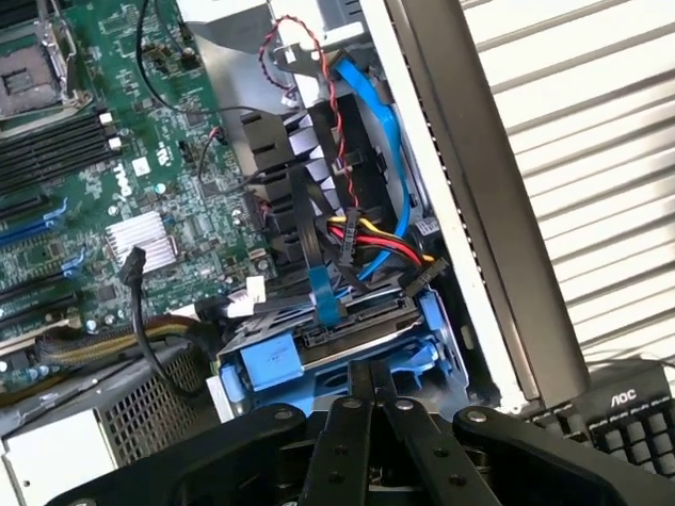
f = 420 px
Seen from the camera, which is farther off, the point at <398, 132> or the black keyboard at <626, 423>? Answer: the black keyboard at <626, 423>
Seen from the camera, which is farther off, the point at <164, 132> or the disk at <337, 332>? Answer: the point at <164, 132>
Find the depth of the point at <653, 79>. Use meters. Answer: about 0.365 meters
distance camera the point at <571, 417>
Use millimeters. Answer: about 337 millimeters
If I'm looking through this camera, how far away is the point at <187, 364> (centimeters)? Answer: about 31.6 centimeters
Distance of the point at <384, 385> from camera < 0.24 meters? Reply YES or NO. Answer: YES
